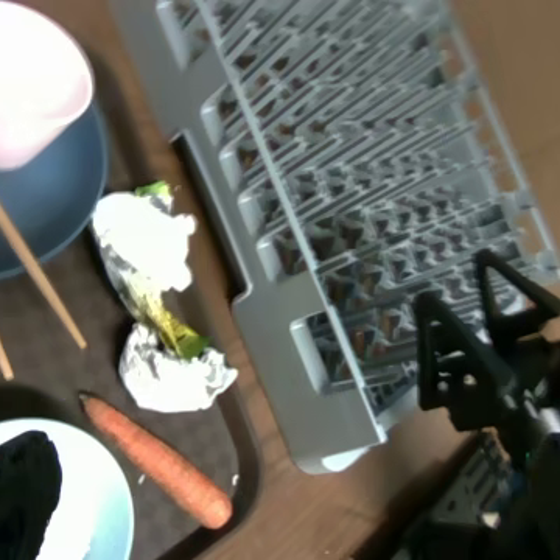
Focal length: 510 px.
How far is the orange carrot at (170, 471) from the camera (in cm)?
35.2
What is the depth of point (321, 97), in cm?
57.2
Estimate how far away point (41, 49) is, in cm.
30.4
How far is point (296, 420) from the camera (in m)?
0.42
